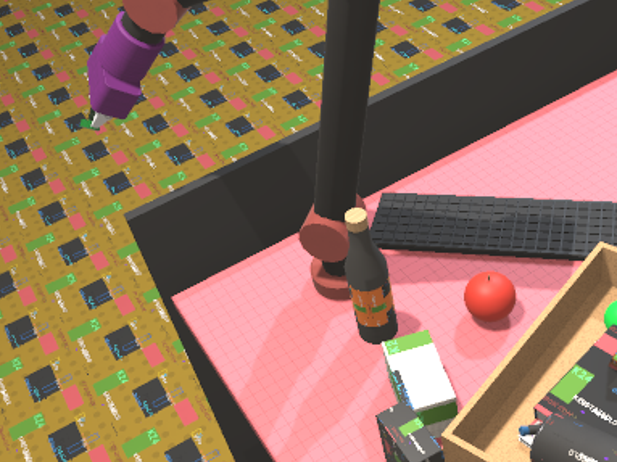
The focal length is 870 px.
Q: If I drew a straight line from the box at pixel [421, 380] to the bottle at pixel [369, 282], how long would it be?
(1) 156 mm (2) 109 mm
A: (1)
Q: Please tell me the depth of the box at pixel [421, 380] as seen from the camera.
(1) 236 mm (2) 2438 mm (3) 1119 mm (4) 514 mm
A: (3)
Q: Tell me the distance from the camera to the bottle at pixel [369, 282].
(1) 1191 mm (2) 593 mm
A: (1)
Q: How far into the scene is pixel [464, 425], counting from the camera?
(1) 650 mm (2) 1079 mm
A: (2)
Q: So how far is pixel [440, 379] from pixel [600, 459]?
(1) 237 mm (2) 129 mm
A: (1)
Q: I want to know how far pixel [600, 459] is from the camera.
(1) 3879 mm (2) 1915 mm (3) 945 mm (4) 467 mm
A: (3)
